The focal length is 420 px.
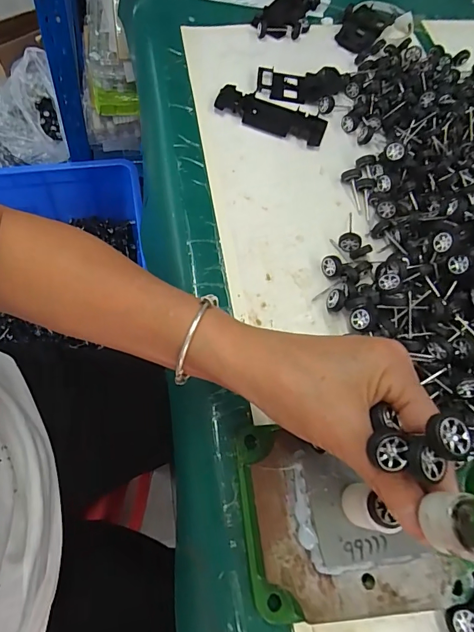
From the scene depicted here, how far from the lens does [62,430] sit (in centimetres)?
55.8

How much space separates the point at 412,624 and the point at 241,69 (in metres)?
0.522

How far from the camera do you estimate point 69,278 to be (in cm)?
27.0

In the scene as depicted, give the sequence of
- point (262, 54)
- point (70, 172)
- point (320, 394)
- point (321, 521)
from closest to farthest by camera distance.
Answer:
1. point (320, 394)
2. point (321, 521)
3. point (262, 54)
4. point (70, 172)

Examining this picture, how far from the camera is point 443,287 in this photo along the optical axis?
15.48 inches

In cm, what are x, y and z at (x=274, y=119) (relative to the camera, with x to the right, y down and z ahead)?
(4.1, -22.9, 46.4)

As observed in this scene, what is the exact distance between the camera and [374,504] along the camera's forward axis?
0.275m

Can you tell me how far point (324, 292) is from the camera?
393mm

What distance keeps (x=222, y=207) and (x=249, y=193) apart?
3.3 cm

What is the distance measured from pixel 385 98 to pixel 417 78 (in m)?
0.053

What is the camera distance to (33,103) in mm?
1024

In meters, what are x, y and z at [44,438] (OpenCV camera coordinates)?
(-0.197, 0.120, 0.417)

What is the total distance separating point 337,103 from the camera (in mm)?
479

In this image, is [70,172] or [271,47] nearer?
[271,47]

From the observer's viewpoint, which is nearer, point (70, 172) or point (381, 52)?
point (381, 52)

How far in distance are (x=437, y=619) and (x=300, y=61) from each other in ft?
1.782

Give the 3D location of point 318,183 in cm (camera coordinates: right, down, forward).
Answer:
(8.2, -14.4, 44.3)

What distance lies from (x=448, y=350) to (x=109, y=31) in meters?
0.821

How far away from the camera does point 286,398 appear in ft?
0.761

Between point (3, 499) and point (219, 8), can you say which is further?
point (219, 8)

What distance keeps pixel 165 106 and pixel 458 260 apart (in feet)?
1.090

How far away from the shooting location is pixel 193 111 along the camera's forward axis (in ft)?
1.463

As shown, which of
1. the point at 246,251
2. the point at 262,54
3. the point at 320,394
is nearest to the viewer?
the point at 320,394
